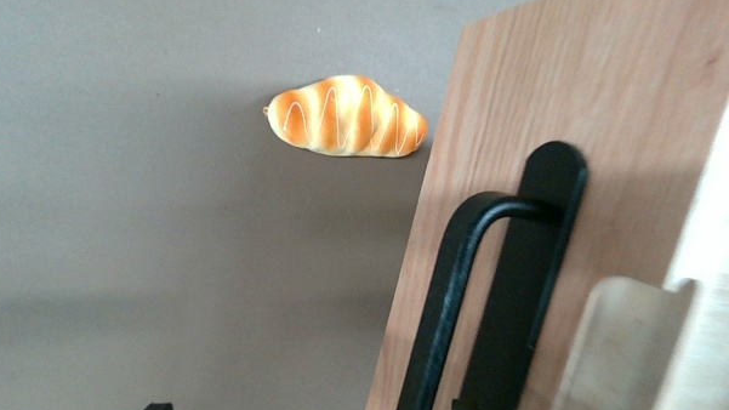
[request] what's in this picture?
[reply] a bread-shaped item with white zigzag lines sits on a grey surface, next to a wooden panel with a black handle on it.
[request] The handle bar @ (439, 340) right of the gripper? True or false?
[reply] true
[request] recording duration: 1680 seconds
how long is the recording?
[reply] the recording is 1680 seconds long.
